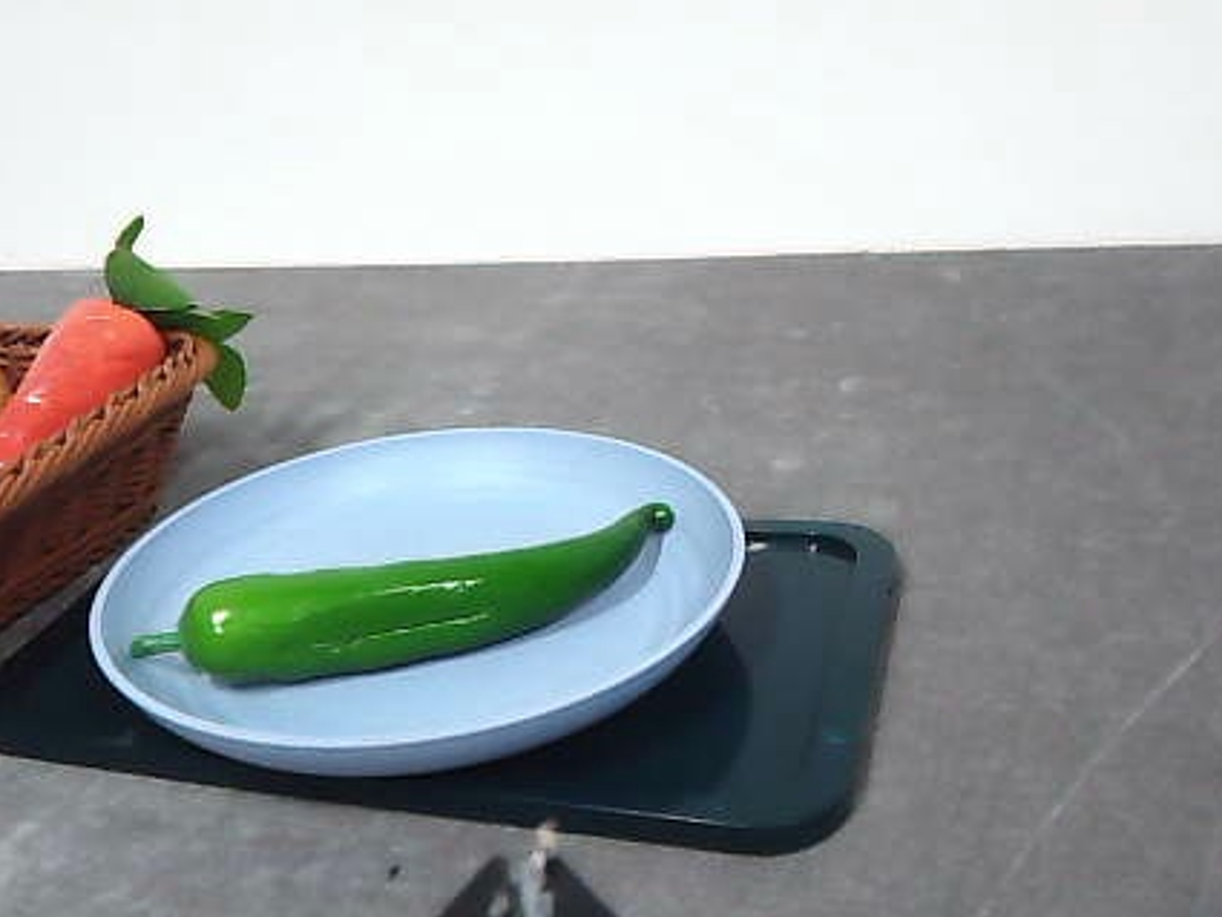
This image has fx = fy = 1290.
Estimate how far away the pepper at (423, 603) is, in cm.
39.2
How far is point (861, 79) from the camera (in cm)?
65.7
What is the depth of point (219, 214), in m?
0.79
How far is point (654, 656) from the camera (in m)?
0.33
